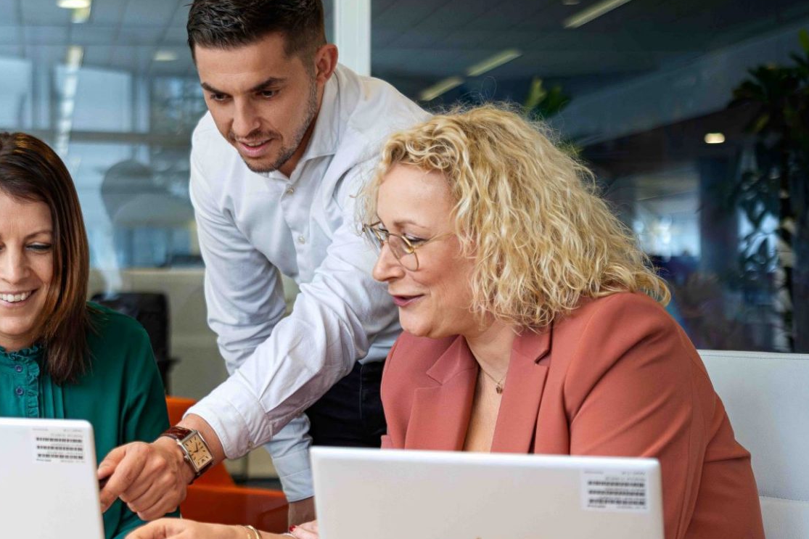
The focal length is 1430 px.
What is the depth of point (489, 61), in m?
4.16
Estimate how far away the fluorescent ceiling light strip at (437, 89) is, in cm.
416.0
